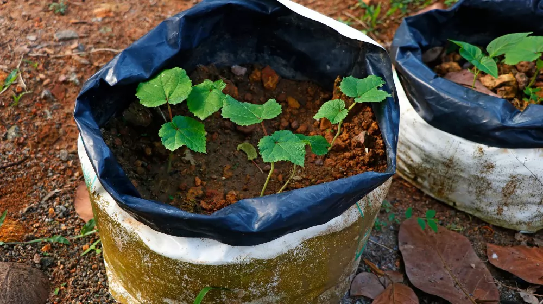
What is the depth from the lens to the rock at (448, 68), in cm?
112.1
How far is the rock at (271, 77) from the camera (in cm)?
101.9
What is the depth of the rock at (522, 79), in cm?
110.0
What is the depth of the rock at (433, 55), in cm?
112.4
